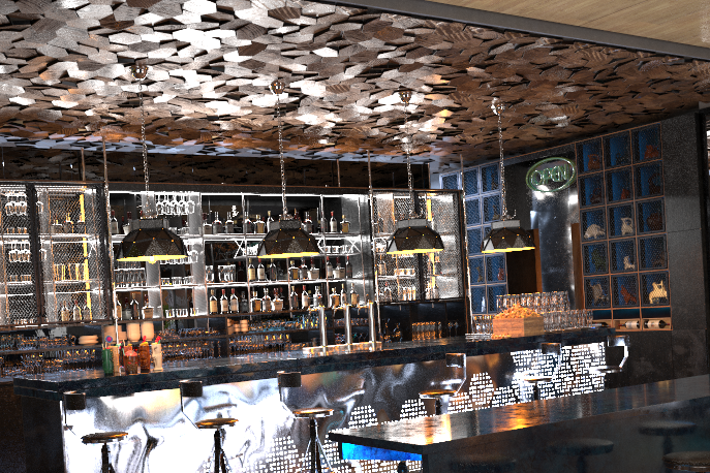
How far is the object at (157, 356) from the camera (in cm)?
723.7
